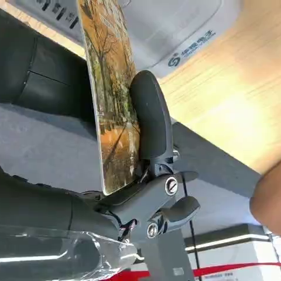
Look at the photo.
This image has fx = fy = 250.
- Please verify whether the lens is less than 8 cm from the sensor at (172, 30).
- no
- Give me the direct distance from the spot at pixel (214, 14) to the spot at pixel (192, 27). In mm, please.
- 14 mm
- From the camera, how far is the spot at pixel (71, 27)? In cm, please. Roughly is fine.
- 14 cm
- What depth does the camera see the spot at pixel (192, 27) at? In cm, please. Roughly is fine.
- 15 cm
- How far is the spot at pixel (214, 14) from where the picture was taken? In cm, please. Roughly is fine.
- 14 cm
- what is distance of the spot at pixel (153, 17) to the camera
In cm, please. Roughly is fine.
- 14 cm
